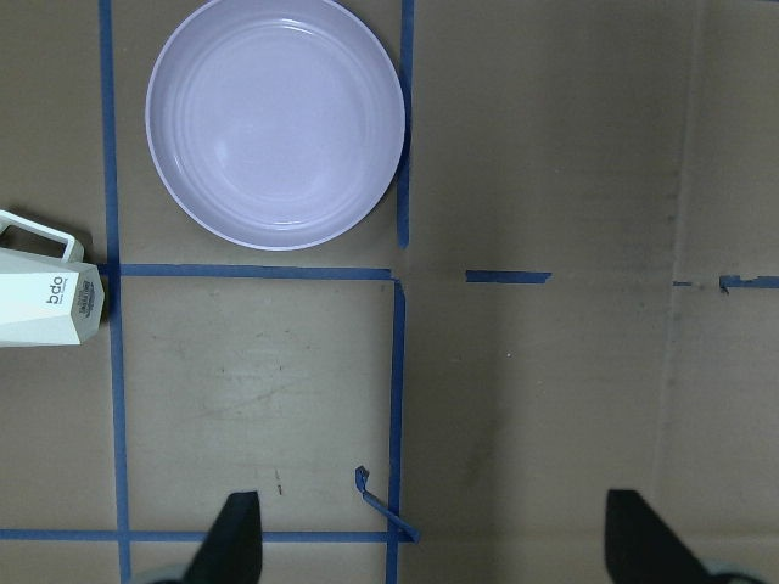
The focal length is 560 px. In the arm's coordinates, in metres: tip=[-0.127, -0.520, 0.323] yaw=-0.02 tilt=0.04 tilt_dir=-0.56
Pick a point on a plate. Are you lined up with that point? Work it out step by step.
Plate: pixel (275, 123)
Where the gripper would land: (393, 312)
Offset right in the picture ≈ -0.095 m
Offset up in the picture ≈ 0.157 m
Picture right, in the arm's axes = (cos(yaw), sin(yaw)) = (cos(-0.02), sin(-0.02)) = (1.000, -0.020)
Picture up, in the arm's axes = (-sin(yaw), cos(yaw)) = (0.020, 1.000)
Move = offset right · picture right + offset up · picture up = -0.095 · (1.000, -0.020) + 0.157 · (0.020, 1.000) = (-0.092, 0.159) m
New position = tip + move = (-0.127, -0.520) + (-0.092, 0.159) = (-0.219, -0.361) m
Distance to move = √((-0.092)² + 0.159²) = 0.184 m
Lined up (within 0.02 m)? 0.184 ≥ 0.02, so no
